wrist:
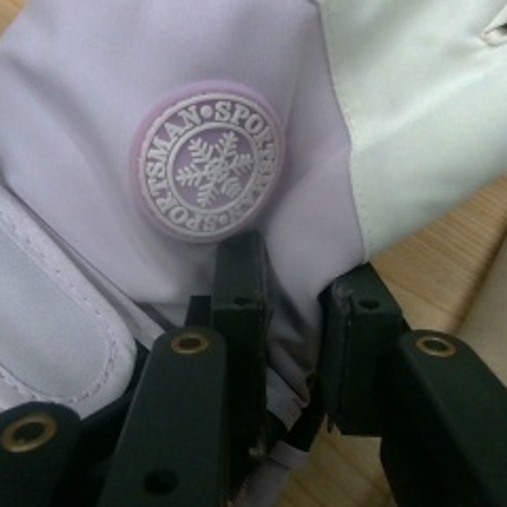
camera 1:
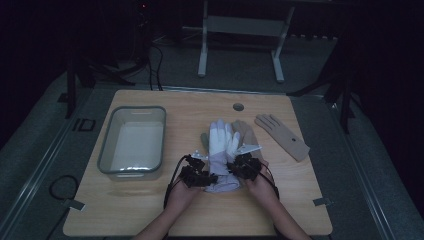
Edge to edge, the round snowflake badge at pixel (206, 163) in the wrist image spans 2.7 centimetres.
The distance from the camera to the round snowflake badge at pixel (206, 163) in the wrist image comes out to 8.1 centimetres.
